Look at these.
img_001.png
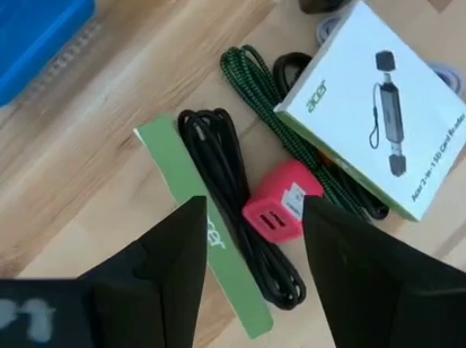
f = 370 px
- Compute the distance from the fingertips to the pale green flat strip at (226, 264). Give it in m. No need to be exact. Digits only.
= 0.07
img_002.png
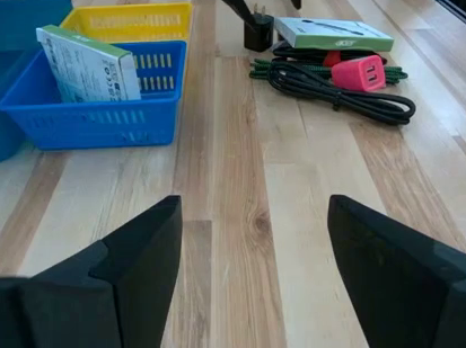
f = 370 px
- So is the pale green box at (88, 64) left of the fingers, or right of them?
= left
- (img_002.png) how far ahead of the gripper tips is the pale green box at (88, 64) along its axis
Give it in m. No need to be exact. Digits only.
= 0.23
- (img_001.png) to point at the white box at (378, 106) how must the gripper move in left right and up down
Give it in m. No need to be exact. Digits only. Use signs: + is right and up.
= 0.08, 0.00
